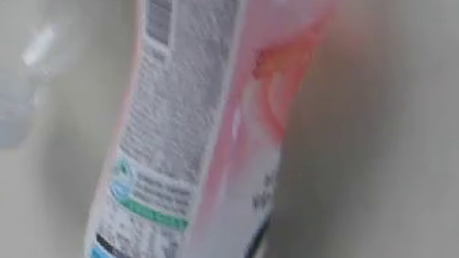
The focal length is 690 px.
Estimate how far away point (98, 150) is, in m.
0.32
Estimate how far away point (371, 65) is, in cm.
24.4
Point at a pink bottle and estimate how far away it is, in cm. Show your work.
Pixel: (188, 177)
Edge pixels: (114, 145), (278, 173)
Span in pixels = sqrt((278 - 114)^2 + (173 - 145)^2) = 166 px
Physical span: about 5.7 cm
Depth = focal length * physical span / span in pixels = 690 * 5.7 / 166 = 23.7 cm
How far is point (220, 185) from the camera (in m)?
0.22
